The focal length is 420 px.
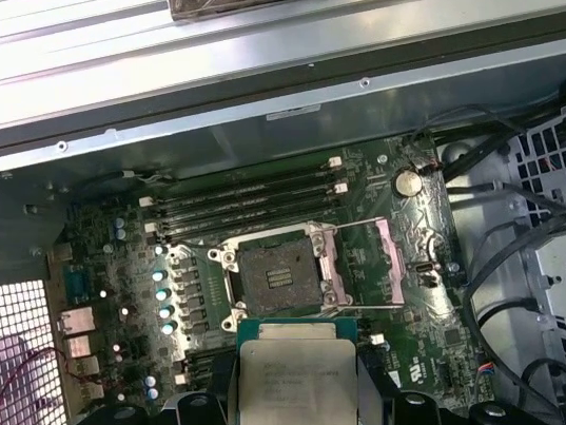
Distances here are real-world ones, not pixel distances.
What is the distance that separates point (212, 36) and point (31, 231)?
216 millimetres

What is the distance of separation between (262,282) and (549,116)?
0.236 m

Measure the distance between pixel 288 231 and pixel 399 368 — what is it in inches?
5.34

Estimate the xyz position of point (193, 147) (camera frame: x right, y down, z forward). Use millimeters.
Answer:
(-55, -40, 257)

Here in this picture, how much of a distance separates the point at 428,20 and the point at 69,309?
0.362m

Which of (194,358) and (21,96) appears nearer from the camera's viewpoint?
(194,358)

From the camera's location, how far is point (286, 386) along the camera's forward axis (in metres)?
0.154

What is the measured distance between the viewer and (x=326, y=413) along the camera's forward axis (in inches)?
6.05

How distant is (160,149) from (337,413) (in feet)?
0.575

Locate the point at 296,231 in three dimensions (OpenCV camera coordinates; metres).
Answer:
(0.011, 0.015, 0.328)

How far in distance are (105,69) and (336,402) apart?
323 mm

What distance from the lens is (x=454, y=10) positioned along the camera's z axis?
1.131 feet

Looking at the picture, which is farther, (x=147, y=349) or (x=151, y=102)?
(x=147, y=349)

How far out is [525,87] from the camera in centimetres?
26.3

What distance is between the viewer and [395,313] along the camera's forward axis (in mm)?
326

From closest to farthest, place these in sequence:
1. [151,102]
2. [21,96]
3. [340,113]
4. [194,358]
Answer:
[151,102], [340,113], [194,358], [21,96]

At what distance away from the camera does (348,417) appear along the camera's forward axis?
154 millimetres

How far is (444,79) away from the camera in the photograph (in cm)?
19.2

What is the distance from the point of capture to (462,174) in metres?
0.350

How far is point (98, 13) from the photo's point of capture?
354 mm

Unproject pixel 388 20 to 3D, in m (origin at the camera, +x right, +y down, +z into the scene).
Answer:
(0.088, -0.161, 0.349)

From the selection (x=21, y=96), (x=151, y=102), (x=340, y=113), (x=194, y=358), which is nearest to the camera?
(x=151, y=102)

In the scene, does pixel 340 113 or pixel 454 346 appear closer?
pixel 340 113
